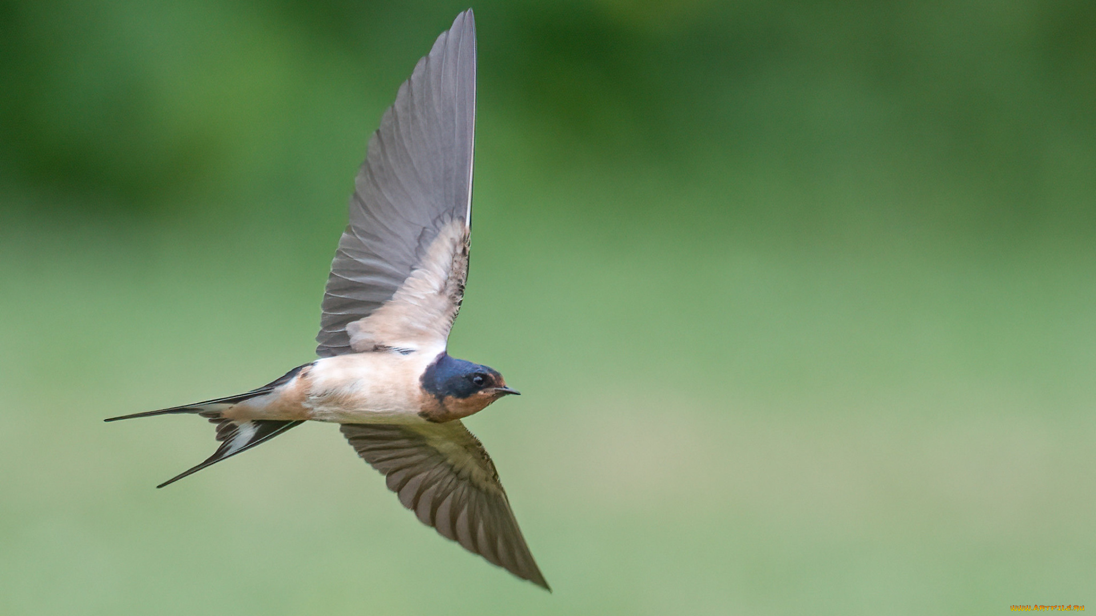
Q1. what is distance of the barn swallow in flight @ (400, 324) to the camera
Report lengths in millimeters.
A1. The depth is 748 mm.

